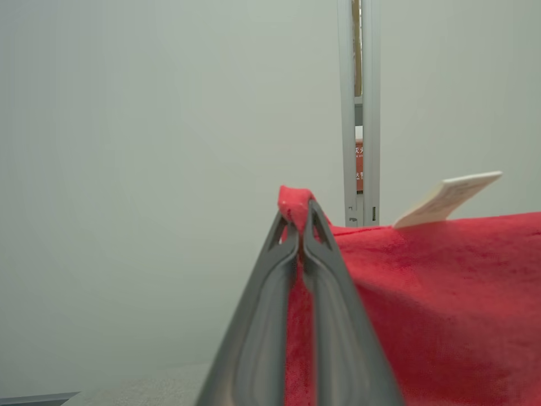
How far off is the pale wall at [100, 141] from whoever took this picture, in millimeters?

Estimated at 600 millimeters.

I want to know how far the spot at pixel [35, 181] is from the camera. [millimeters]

The spot at pixel [35, 181] sits about 616 millimeters away.

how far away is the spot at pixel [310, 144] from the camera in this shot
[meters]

I'd estimate 0.609 meters.

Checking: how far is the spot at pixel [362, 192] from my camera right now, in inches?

The depth is 25.1 inches.

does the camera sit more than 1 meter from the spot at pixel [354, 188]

no

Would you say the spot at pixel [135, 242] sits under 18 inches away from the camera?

no

